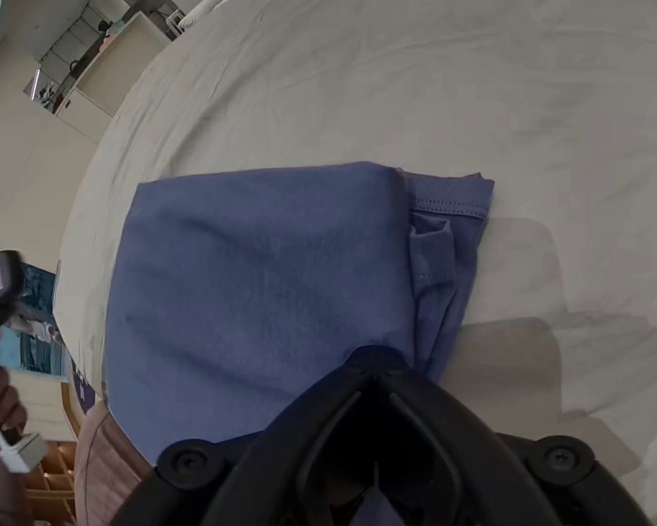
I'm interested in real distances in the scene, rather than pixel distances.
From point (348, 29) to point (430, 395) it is 25.8 centimetres.
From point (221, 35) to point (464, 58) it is 44.8 centimetres.
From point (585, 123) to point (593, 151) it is 1.8 centimetres.
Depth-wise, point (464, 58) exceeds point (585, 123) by 3.9 centimetres.
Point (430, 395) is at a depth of 6.8 centimetres.
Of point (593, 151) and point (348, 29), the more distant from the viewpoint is point (348, 29).
